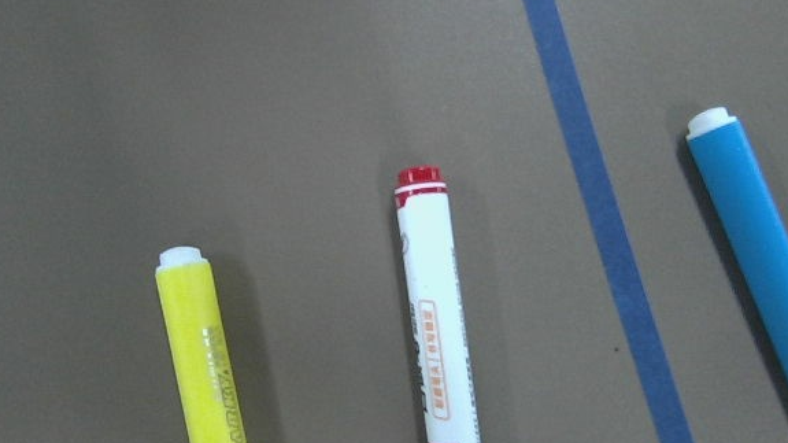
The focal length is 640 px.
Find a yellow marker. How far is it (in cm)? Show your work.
Location: (185, 281)
Opposite edges: (184, 415), (237, 404)
Size in the image = √((237 − 184)² + (415 − 404)²) = 54 px
Physical size ≈ 1.5 cm
Depth = focal length × physical size ÷ size in the image = 640 × 1.5 ÷ 54 = 17.8 cm
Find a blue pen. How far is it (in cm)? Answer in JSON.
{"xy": [736, 185], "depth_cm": 18.8}
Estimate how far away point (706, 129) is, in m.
0.190
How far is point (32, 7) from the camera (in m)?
0.203
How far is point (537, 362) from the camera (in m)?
0.195
